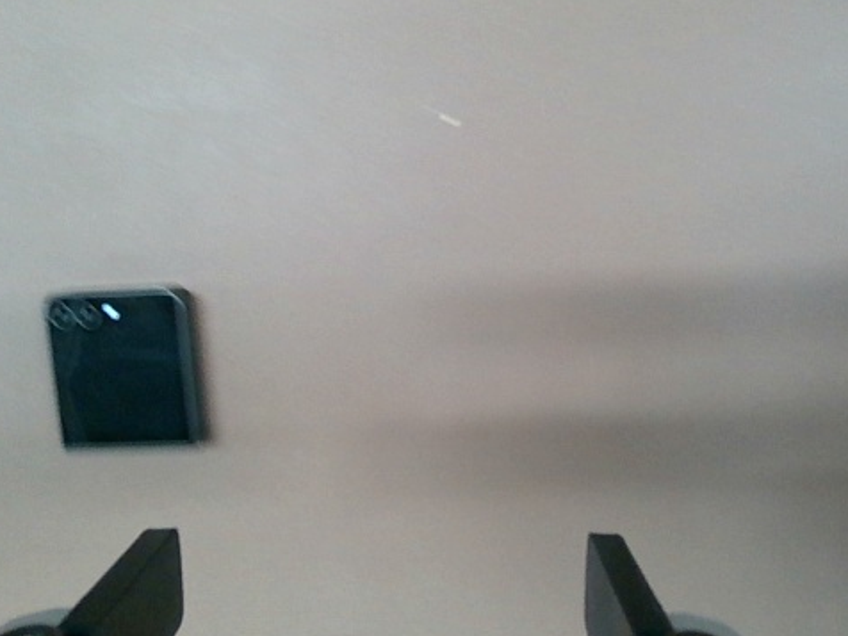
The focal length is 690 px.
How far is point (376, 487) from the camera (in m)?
0.364
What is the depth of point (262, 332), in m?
0.354
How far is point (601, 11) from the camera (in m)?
0.320
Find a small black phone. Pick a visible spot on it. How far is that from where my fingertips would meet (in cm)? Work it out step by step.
Where the fingertips would meet: pixel (390, 551), depth: about 16.4 cm
Small black phone: pixel (123, 350), depth: about 35.6 cm
Ahead = object depth - fingertip depth = 35.6 - 16.4 = 19.2 cm
Right of the fingertips: about -15.1 cm
Down from the fingertips: about -3.4 cm
Distance = sqrt(ahead^2 + right^2 + down^2) = sqrt(19.2^2 + (-15.1)^2 + (-3.4)^2) = 24.7 cm
